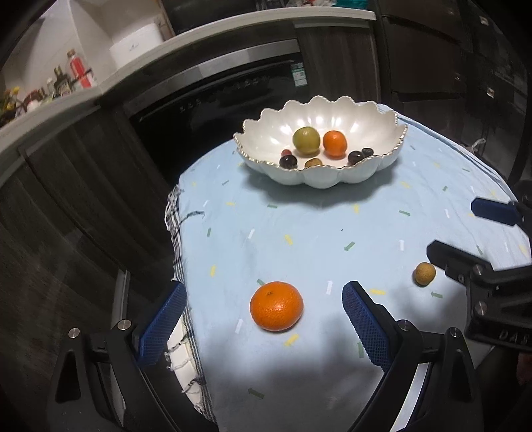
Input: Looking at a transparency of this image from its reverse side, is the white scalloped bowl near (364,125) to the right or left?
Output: Left
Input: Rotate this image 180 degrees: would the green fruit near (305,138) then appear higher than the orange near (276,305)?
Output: No
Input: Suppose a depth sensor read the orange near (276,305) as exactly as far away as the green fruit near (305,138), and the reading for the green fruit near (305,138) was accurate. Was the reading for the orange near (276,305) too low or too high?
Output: Too high
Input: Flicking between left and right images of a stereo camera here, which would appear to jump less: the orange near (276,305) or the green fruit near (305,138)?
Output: The green fruit
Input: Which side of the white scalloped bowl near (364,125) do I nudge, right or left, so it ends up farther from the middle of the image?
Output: Left
